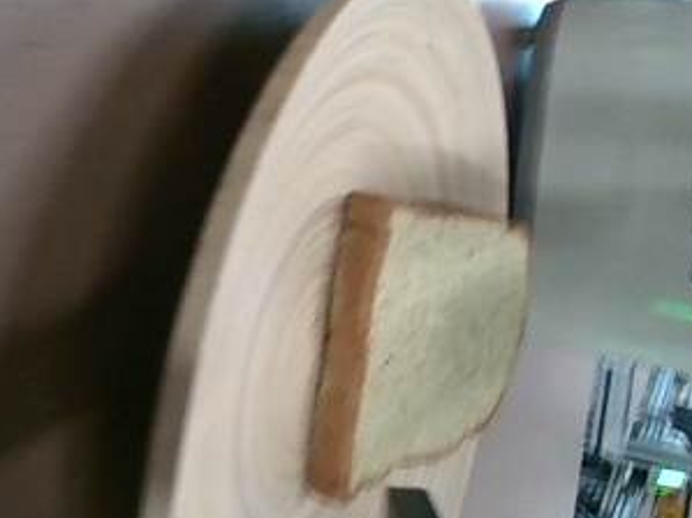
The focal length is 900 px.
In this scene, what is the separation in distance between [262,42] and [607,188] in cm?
37.0

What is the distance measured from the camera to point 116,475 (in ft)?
0.816

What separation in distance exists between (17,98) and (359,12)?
99mm

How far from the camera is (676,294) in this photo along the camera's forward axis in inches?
23.80

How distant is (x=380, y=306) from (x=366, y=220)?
0.090ft

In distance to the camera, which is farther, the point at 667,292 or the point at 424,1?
the point at 667,292

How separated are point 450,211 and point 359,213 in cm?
4.7

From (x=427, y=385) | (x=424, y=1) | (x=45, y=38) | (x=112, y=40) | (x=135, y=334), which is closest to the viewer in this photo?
(x=45, y=38)

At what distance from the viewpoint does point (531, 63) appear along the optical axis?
1.998 feet

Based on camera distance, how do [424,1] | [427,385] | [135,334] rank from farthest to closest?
[427,385] > [424,1] > [135,334]

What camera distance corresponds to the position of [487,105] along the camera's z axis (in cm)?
37.7

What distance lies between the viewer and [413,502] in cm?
15.2

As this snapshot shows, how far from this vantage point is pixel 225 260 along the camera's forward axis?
0.640 feet

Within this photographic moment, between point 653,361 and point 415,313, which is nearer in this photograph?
point 415,313

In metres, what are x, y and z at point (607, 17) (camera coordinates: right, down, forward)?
(0.162, -0.153, 0.586)

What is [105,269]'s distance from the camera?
0.743 feet

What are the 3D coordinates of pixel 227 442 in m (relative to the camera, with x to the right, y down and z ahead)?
(-0.032, 0.049, 0.240)

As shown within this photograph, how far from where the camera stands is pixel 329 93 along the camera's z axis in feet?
0.830

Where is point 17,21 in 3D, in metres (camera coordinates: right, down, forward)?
(-0.070, -0.051, 0.183)

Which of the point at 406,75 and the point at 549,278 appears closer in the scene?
the point at 406,75

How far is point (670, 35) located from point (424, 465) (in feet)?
1.105

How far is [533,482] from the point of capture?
96.1 centimetres

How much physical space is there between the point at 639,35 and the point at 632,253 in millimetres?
137
